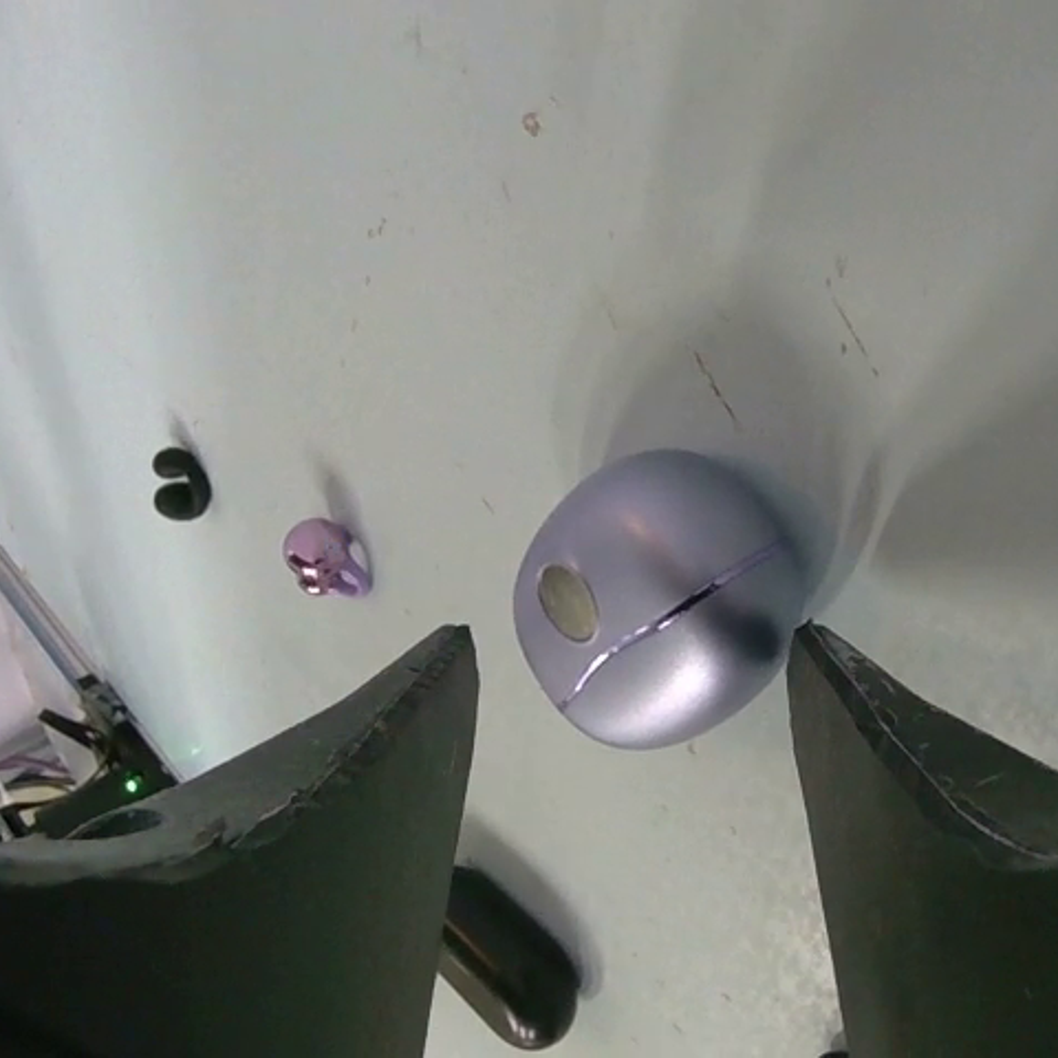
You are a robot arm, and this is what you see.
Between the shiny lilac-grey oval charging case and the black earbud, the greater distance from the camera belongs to the black earbud.
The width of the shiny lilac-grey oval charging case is 0.047 meters.
